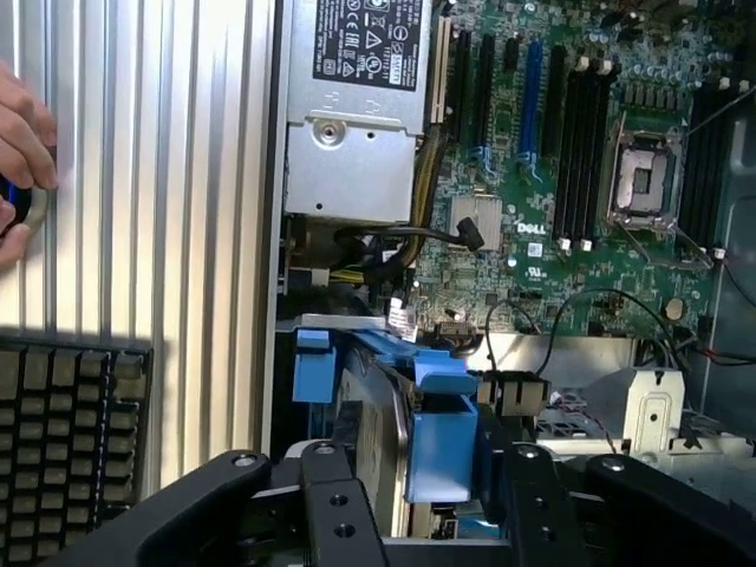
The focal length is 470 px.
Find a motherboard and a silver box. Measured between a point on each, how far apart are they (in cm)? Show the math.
Motherboard: pixel (579, 171), depth: about 40.6 cm
Silver box: pixel (352, 132), depth: about 22.9 cm
Offset across the image: about 19.1 cm
Depth offset = 40.6 - 22.9 = 17.7 cm
Total distance = sqrt(offset across the image^2 + depth offset^2) = sqrt(19.1^2 + 17.7^2) = 26.0 cm
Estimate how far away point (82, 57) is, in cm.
35.9
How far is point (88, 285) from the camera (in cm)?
37.7
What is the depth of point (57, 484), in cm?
35.8
